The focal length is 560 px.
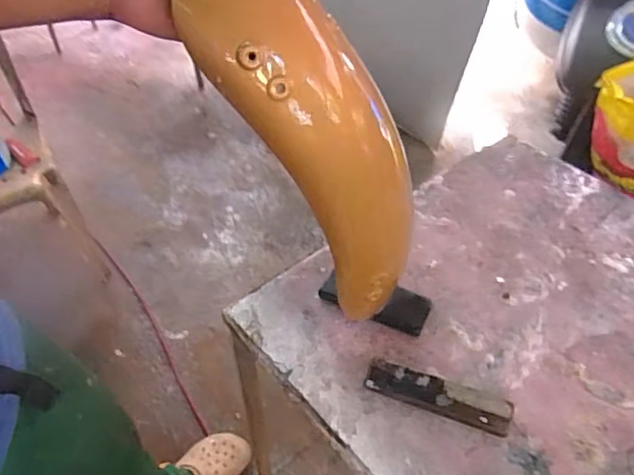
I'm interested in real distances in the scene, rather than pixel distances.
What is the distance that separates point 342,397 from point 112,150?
1.76m

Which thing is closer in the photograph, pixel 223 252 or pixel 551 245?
pixel 551 245

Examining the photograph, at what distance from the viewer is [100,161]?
207.3cm

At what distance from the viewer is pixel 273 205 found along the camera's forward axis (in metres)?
1.85

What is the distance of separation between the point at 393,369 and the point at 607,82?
1.00m

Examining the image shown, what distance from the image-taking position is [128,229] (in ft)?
5.94

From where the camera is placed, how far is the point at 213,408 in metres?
1.38

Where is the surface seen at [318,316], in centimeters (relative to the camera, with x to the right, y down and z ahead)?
(0.2, 10.1, 70.7)

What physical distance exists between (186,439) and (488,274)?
0.93 metres

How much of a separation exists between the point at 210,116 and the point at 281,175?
42.3 centimetres

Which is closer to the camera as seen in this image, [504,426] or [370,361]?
[504,426]

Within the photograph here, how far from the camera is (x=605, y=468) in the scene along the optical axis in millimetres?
567

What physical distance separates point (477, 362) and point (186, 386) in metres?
0.95

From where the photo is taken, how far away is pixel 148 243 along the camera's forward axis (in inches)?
68.20

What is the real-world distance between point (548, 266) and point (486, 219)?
11.0 centimetres

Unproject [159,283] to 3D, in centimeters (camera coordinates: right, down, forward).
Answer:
(-46.5, 13.6, 164.5)

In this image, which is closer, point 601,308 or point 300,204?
point 601,308

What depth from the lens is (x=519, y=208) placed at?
0.83 meters

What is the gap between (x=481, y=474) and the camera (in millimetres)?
565

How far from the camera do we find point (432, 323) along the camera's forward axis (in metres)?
0.69

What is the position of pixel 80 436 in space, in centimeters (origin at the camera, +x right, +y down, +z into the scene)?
(-28.8, 24.3, 67.8)

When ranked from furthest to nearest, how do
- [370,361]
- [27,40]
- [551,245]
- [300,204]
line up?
[27,40] > [300,204] > [551,245] > [370,361]

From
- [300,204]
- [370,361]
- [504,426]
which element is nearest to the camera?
[504,426]
